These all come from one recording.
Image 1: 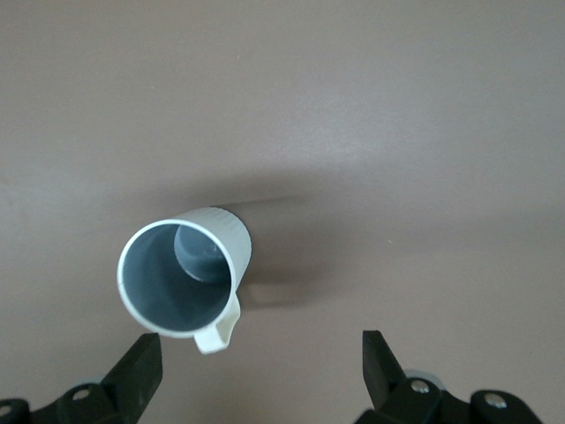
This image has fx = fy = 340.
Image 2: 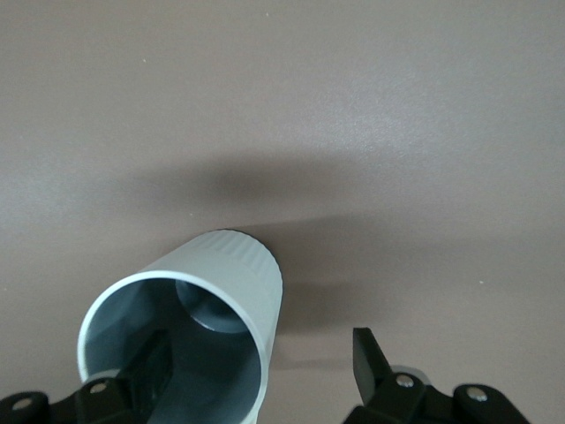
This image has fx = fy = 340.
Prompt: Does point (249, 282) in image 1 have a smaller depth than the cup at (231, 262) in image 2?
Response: no

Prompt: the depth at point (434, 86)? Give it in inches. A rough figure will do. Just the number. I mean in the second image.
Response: 8

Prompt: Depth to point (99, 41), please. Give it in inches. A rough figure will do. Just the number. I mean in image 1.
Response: 12

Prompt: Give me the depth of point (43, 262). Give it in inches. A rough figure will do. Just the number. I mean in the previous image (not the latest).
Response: 13

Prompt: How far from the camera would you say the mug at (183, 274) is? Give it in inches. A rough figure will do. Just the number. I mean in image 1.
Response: 13

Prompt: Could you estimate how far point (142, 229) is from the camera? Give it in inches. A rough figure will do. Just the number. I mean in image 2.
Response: 9

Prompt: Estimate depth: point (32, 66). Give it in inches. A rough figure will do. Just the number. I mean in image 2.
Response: 9

